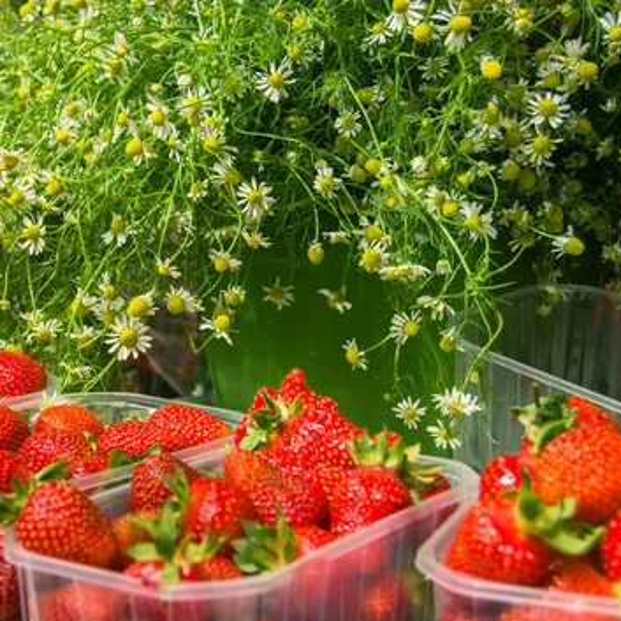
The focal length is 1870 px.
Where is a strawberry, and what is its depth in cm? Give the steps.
Location: (516, 539)
Endpoints: (447, 551), (599, 532)
Span in pixels = sqrt((599 - 447)^2 + (551 - 532)^2) = 153 px
Physical span ≈ 5.1 cm
Distance from the camera = focal length * physical span / span in pixels = 1870 * 5.1 / 153 = 62.3 cm
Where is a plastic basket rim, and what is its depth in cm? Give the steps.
Location: (243, 583)
Endpoints: (21, 572), (472, 495)
Span in pixels = sqrt((472 - 21)^2 + (572 - 495)^2) = 458 px
Physical span ≈ 15.9 cm
Distance from the camera = focal length * physical span / span in pixels = 1870 * 15.9 / 458 = 64.9 cm
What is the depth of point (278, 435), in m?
0.75
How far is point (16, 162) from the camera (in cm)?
93.6
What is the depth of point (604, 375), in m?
0.96
